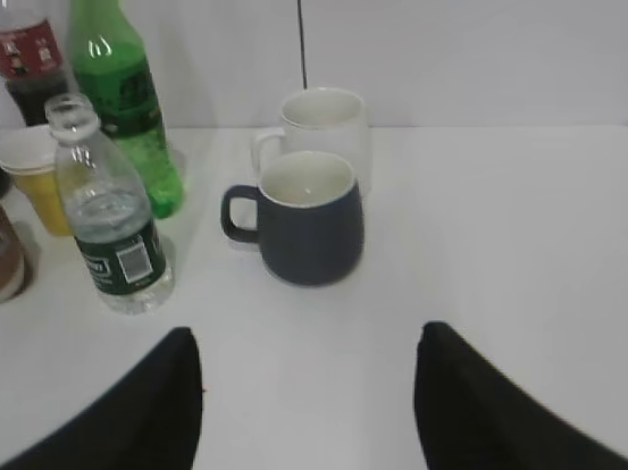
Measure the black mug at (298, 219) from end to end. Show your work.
Real span ≈ 12.2 cm
Edges: (221, 224), (362, 215)
Span in pixels = √((362 − 221)² + (224 − 215)²) = 141 px
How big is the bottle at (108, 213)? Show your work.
Real span ≈ 16.6 cm
Edges: (62, 96), (147, 309)
Span in pixels = √((147 − 62)² + (309 − 96)²) = 229 px
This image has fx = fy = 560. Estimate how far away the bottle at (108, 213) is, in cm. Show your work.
Distance from the camera = focal length × real span / span in pixels = 560 × 16.6 / 229 = 40.6 cm
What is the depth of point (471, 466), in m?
0.086
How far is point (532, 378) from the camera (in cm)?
38.0
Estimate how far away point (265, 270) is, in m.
0.470
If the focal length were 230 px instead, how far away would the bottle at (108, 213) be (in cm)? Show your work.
Distance from the camera = focal length × real span / span in pixels = 230 × 16.6 / 229 = 16.7 cm
